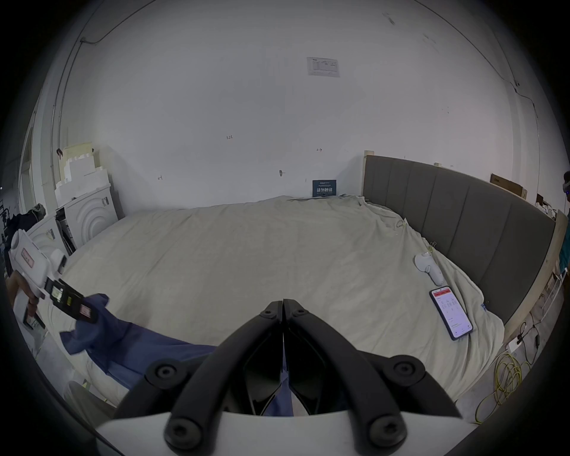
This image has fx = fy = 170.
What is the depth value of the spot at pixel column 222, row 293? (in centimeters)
40.3 cm
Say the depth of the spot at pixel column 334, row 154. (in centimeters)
108.2 cm
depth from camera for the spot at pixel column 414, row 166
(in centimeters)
55.0 cm
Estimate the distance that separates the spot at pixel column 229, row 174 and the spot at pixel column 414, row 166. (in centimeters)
110.7 cm
